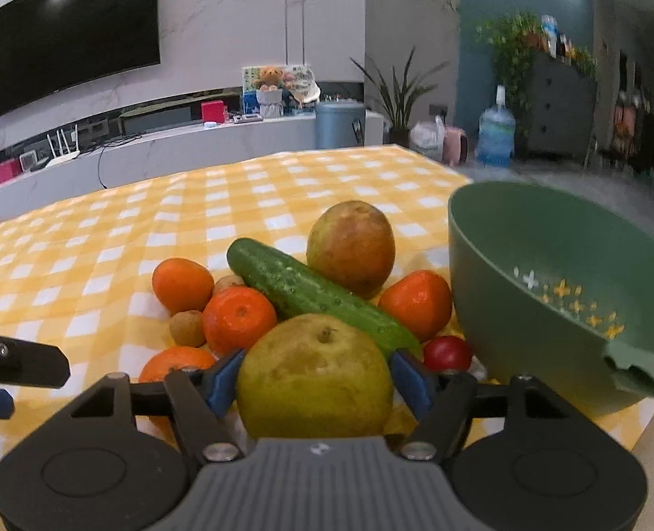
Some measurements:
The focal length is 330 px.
i need the depth for the green colander @ (x=551, y=260)
A. 24.7 cm B. 184.3 cm C. 94.3 cm D. 48.2 cm
A
Which of the two, the spot at pixel (x=259, y=392) or the spot at pixel (x=228, y=87), is further from the camera?
A. the spot at pixel (x=259, y=392) B. the spot at pixel (x=228, y=87)
B
How far is the spot at pixel (x=145, y=43) from where the picture was taken?
A. 124.3 cm B. 88.4 cm C. 245.7 cm D. 174.7 cm
A
